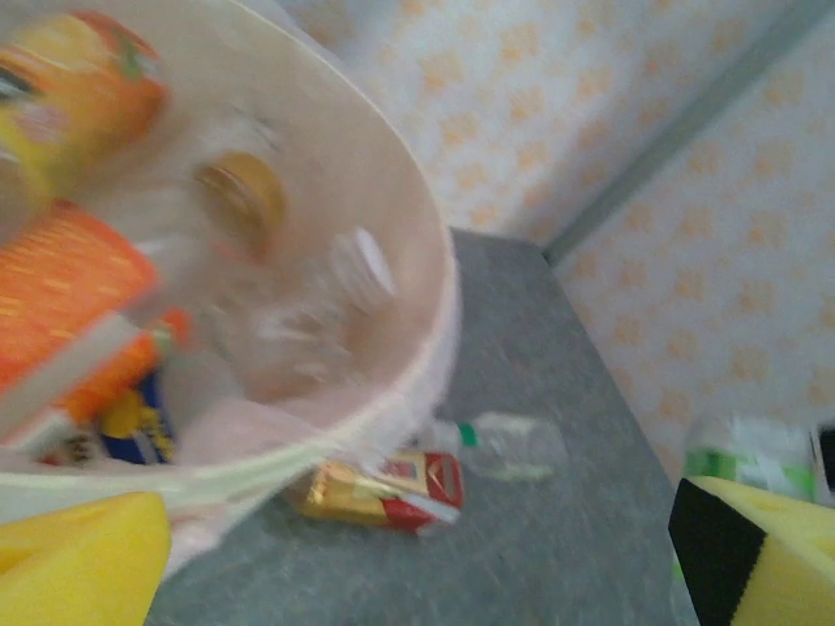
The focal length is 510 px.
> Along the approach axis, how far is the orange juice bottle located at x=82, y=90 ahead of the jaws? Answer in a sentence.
The orange juice bottle located at x=82, y=90 lies ahead of the gripper tips, along the gripper axis, by 6.1 in.
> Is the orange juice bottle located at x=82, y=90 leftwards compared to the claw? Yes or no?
Yes.
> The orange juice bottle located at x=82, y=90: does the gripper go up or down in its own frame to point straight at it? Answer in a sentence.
In the tool frame, the vertical direction toward the orange juice bottle located at x=82, y=90 is up.
